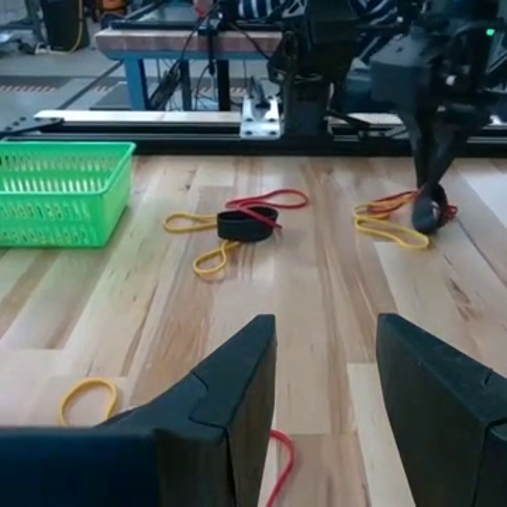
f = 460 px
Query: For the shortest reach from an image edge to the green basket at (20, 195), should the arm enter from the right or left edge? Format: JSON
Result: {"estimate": "left"}
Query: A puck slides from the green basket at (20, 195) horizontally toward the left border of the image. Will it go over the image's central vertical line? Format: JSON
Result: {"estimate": "no"}
